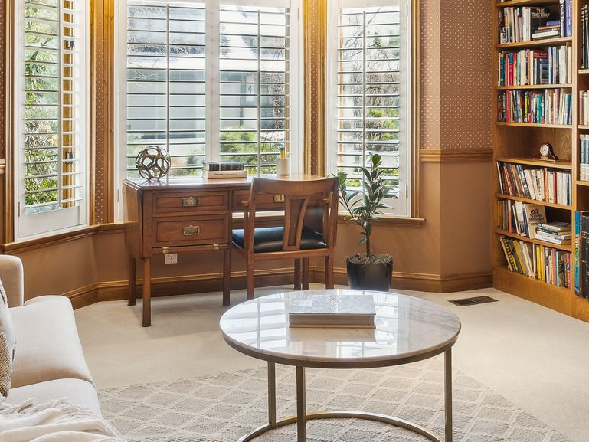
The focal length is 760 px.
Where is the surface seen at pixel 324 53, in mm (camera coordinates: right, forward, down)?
(213, 5249, -1190)

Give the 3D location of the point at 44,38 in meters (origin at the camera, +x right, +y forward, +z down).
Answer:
(-1.44, 4.38, -1.06)

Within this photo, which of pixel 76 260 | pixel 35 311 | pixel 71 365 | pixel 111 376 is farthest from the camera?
pixel 76 260

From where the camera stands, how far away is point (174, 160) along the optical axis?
502cm

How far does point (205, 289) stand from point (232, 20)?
1.82m

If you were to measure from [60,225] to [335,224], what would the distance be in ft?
5.40

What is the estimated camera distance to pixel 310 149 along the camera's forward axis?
17.4ft

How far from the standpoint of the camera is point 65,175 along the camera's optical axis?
464 centimetres

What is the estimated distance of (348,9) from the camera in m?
5.14

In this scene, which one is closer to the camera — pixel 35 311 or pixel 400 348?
pixel 400 348

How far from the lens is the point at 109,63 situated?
4.85 meters

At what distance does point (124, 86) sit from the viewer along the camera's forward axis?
16.0 feet

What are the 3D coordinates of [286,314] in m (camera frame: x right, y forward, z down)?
(-0.02, 2.78, 0.32)

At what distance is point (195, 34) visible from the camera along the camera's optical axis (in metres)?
4.97

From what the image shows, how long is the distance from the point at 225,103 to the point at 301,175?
74 centimetres

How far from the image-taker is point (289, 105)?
523 centimetres

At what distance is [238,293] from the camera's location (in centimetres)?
521

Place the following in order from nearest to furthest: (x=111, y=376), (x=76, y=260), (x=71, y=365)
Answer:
(x=71, y=365), (x=111, y=376), (x=76, y=260)

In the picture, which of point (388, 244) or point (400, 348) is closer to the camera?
point (400, 348)

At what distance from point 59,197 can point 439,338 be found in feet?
9.30

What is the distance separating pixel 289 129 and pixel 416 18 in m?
1.16

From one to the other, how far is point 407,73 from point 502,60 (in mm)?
653

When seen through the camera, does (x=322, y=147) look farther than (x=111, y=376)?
Yes
